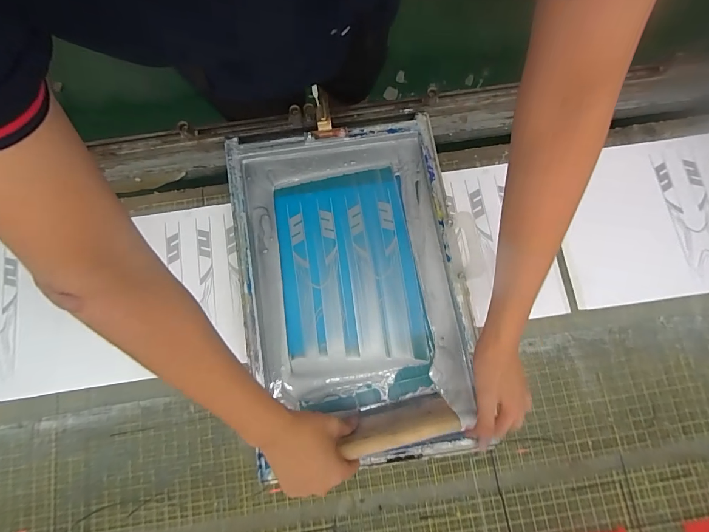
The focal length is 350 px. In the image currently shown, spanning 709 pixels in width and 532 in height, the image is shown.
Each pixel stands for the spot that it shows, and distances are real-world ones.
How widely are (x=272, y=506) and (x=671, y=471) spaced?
68.4 centimetres

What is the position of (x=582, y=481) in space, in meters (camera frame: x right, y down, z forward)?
(0.387, 0.366, 0.591)

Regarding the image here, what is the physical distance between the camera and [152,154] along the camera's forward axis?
0.70 metres

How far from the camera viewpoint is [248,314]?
0.61 meters

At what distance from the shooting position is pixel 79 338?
75.3 centimetres

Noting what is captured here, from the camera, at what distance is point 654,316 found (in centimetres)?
65.4

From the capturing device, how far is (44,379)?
677 millimetres

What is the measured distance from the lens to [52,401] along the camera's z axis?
62.7 centimetres

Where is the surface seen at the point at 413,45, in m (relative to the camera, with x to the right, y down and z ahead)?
(0.271, -1.008, 1.597)

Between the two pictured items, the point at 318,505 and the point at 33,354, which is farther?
the point at 33,354

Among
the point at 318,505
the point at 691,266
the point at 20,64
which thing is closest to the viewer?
the point at 20,64

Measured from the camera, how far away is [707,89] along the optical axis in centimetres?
68.8

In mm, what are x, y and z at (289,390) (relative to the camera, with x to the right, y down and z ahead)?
(-115, 219, 612)

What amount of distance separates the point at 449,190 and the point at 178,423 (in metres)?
0.66

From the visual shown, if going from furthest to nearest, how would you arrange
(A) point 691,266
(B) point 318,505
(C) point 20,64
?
1. (A) point 691,266
2. (B) point 318,505
3. (C) point 20,64

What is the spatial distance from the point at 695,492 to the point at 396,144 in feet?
2.64

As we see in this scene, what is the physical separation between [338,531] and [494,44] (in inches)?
73.20

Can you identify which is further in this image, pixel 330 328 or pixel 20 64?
pixel 330 328

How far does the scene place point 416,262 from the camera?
65.6 cm

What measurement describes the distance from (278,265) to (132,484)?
1.458 ft

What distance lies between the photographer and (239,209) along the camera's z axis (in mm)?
652

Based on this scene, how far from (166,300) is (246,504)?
0.45 m
